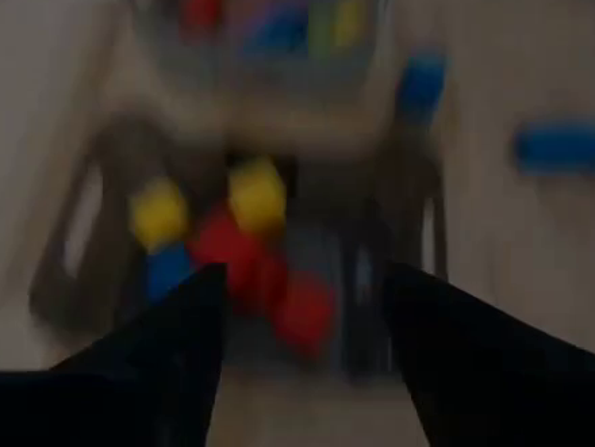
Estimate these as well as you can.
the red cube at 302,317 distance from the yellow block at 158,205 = 4.6 inches
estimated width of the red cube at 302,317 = 1.2 inches
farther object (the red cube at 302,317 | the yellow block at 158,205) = the yellow block
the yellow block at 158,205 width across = 1.5 inches
